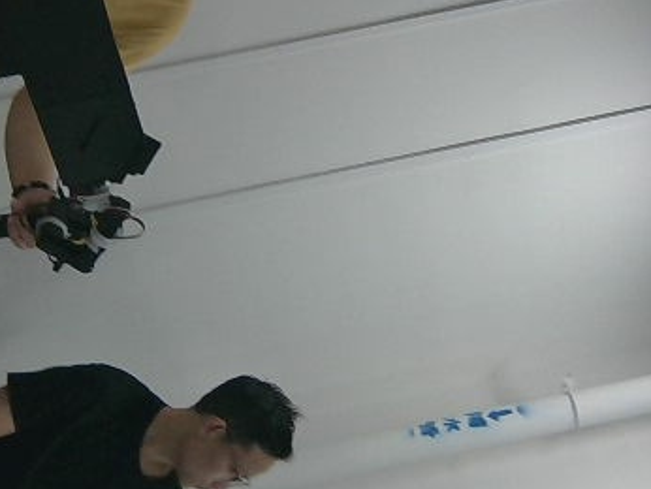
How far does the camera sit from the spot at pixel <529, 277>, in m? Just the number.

2.91

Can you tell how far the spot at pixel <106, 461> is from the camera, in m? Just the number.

1.88

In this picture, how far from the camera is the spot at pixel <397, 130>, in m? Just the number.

2.61

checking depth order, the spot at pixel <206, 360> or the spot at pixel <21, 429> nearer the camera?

spot at pixel <21, 429>

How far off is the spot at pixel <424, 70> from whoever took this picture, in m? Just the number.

2.52

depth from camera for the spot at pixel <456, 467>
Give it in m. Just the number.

2.73

